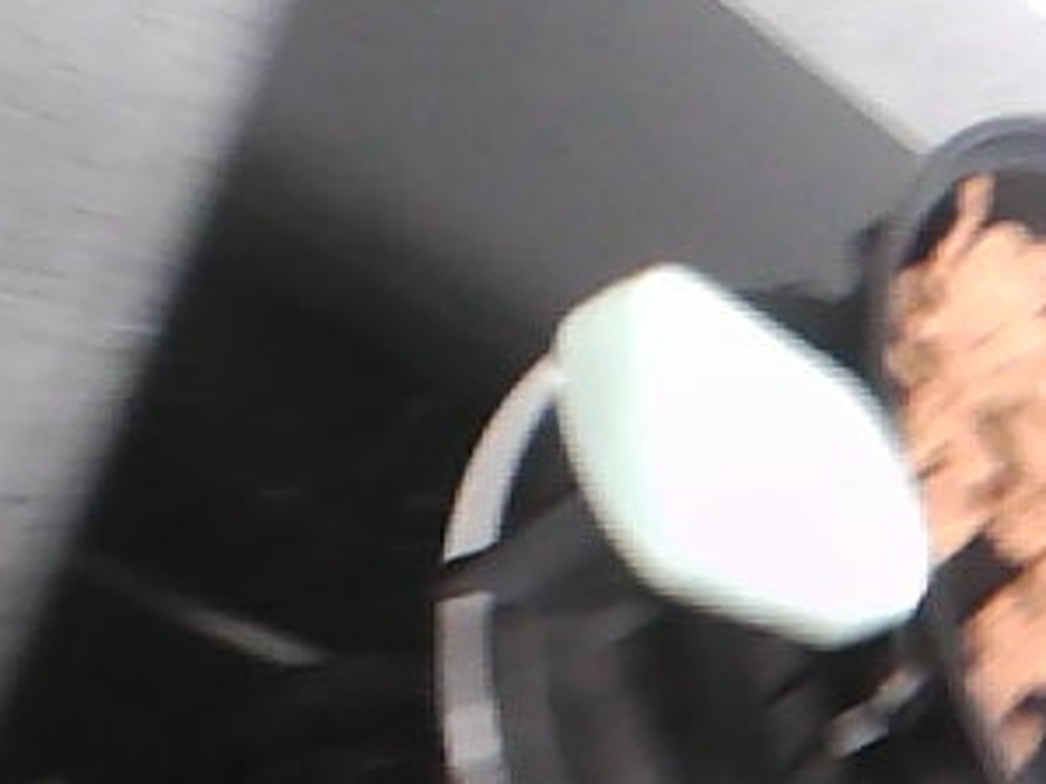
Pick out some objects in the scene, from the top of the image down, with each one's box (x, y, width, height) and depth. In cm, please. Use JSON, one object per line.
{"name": "brown food piece", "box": [910, 175, 84, 101], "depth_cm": 28.4}
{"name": "pale green block", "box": [556, 266, 375, 382], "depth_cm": 16.1}
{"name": "brown food piece", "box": [924, 455, 70, 109], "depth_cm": 27.1}
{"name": "brown food piece", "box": [994, 710, 52, 67], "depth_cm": 26.8}

